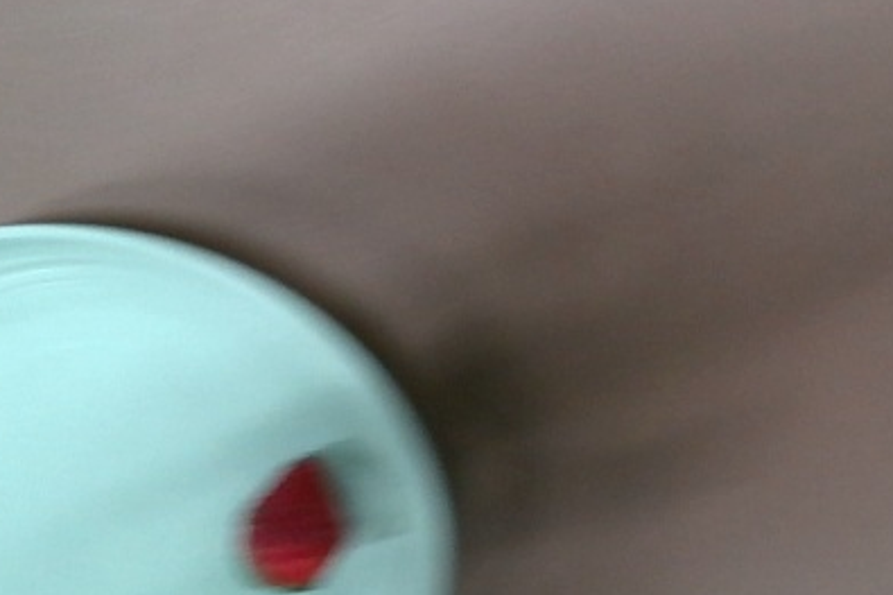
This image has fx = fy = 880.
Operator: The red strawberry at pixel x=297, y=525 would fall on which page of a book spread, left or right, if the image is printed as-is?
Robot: left
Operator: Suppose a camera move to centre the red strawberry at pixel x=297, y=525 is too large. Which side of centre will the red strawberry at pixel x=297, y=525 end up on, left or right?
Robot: right
